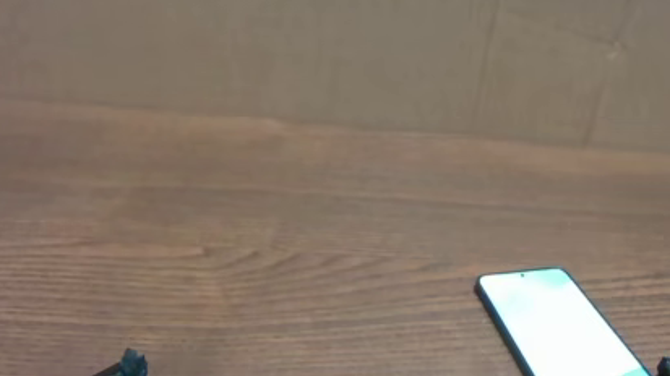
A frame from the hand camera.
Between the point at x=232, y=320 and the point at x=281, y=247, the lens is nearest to the point at x=232, y=320.
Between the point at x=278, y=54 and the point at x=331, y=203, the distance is 21.6 cm.
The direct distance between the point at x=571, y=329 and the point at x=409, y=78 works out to 35.8 cm.
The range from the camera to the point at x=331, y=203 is 47.1 cm.
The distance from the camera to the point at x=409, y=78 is 60.2 cm.
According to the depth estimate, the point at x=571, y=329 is 32.8 cm from the camera.
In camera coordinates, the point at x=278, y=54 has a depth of 60.1 cm.
